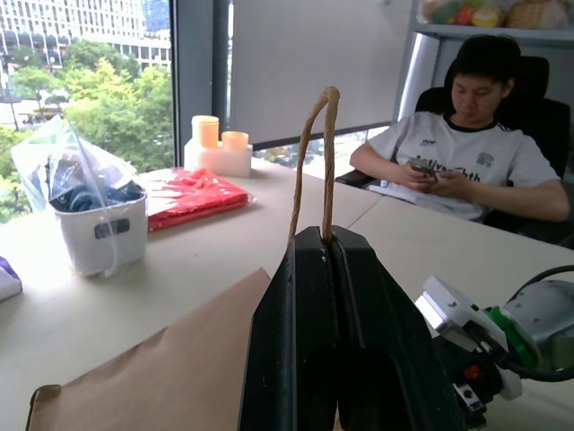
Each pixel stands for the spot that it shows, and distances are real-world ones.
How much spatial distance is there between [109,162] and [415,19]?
3.660ft

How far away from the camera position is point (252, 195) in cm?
72.1

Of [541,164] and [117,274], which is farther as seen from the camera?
[541,164]

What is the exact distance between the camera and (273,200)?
70.3 cm

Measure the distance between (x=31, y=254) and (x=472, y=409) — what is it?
51.3 centimetres

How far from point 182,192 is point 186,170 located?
0.144m

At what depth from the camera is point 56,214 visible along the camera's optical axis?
365 mm

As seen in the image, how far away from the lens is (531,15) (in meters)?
1.027

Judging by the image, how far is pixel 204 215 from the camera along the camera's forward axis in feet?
1.942

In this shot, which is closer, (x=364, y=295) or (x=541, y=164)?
(x=364, y=295)

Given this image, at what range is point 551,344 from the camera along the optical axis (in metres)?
0.258

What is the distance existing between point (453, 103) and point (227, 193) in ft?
2.366

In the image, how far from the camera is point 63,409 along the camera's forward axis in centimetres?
26.1

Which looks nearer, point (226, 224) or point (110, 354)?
point (110, 354)

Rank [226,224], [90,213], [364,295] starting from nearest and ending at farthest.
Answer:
[364,295], [90,213], [226,224]

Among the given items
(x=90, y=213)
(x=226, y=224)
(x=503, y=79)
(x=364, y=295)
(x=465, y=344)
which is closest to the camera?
(x=364, y=295)

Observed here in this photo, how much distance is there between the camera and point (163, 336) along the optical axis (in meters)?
0.335

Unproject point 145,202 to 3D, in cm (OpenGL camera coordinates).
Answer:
(-16.8, 1.8, -42.2)

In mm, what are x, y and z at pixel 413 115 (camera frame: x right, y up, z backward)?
(371, 299, -1036)

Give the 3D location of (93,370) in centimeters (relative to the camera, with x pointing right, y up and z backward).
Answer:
(-16.2, -12.8, -29.4)

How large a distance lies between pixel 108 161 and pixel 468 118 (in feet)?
2.850

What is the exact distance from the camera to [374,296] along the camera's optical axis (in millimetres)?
65
